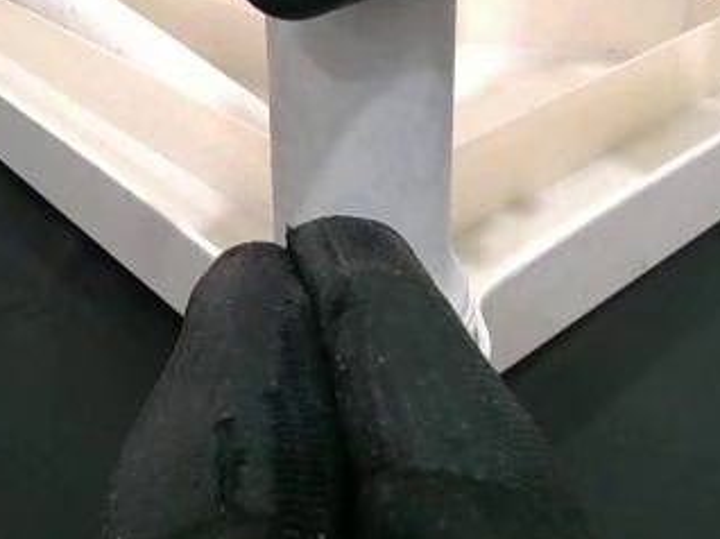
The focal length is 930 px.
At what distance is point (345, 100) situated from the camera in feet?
0.48

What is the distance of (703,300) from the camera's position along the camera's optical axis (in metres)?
0.29

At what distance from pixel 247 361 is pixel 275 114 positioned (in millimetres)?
94

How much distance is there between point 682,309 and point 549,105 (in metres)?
0.08

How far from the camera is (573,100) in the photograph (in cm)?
31.7

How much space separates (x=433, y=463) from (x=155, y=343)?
219mm

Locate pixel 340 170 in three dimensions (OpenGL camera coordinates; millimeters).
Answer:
(-3, 16, -151)

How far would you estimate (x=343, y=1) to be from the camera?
117mm

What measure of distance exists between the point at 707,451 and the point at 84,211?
18.7cm

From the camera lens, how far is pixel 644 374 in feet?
0.89

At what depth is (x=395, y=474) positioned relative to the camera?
6.5cm

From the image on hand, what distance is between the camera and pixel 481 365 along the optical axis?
2.88 inches

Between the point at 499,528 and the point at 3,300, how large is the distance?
260 mm

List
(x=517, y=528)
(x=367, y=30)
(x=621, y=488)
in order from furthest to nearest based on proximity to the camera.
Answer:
(x=621, y=488), (x=367, y=30), (x=517, y=528)

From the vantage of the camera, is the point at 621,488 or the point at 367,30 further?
the point at 621,488

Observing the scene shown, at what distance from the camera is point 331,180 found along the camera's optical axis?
15.1cm

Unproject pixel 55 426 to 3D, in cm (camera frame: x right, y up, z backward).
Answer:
(-8.3, -4.3, -24.7)

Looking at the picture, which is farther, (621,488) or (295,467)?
(621,488)

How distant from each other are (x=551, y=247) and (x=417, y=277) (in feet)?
0.53

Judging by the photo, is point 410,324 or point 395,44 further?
point 395,44

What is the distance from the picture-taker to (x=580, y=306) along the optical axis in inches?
10.53

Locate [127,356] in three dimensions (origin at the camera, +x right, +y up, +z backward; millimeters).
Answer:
(-69, -26, -268)

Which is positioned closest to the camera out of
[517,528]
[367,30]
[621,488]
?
[517,528]
